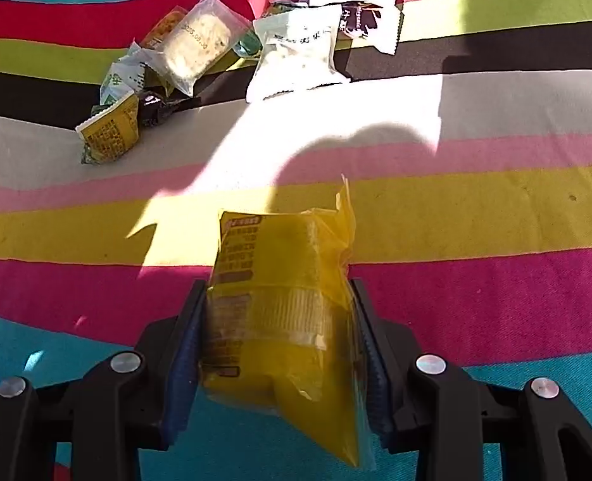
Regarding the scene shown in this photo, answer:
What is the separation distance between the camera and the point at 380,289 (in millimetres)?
147

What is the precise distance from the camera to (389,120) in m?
0.200

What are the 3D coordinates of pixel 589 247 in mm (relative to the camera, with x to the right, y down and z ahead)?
(121, 7, 128)

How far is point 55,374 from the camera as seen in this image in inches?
6.29

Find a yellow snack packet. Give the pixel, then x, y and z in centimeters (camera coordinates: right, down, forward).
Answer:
(282,318), at (-0.3, 1.9, 9.2)

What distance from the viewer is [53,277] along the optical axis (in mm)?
199

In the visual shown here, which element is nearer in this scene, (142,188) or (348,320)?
(348,320)

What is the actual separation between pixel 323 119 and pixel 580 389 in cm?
18.7

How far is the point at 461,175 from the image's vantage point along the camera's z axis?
16.7 centimetres

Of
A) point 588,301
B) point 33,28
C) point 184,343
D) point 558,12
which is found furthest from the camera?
point 33,28

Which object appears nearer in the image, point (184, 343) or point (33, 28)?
point (184, 343)

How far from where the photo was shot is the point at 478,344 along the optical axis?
124 millimetres

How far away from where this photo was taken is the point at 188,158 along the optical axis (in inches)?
8.94

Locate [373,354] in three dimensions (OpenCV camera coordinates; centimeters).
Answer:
(1.8, 2.7, 8.7)

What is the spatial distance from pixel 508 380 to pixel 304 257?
85 mm

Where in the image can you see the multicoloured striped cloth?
[529,217]

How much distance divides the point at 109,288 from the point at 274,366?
0.437 feet

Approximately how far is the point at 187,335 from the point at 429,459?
0.060m

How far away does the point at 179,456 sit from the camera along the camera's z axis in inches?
5.03
